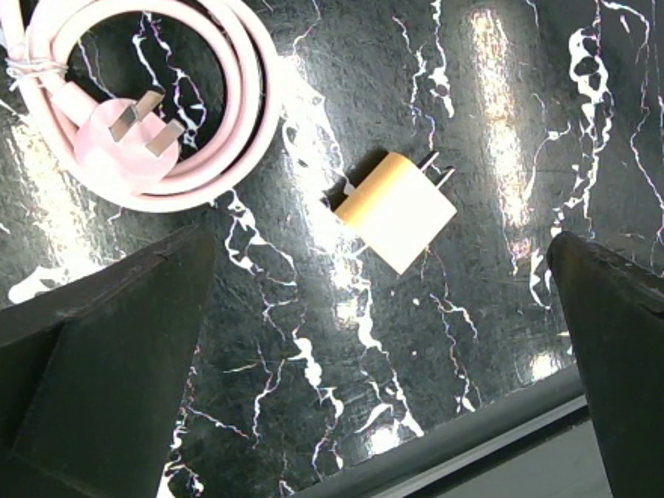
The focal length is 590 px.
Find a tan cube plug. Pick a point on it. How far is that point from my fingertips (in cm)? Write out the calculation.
Where the fingertips would meet: at (385, 246), depth: about 14.9 cm
Tan cube plug: at (399, 209), depth: about 27.5 cm
Ahead = object depth - fingertip depth = 27.5 - 14.9 = 12.6 cm
Right of the fingertips: about 0.5 cm
Down from the fingertips: about -0.1 cm
Straight-line distance = sqrt(ahead^2 + right^2 + down^2) = sqrt(12.6^2 + 0.5^2 + (-0.1)^2) = 12.6 cm
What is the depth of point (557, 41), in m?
0.32
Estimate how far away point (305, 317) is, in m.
0.30
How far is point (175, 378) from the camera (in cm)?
12.5
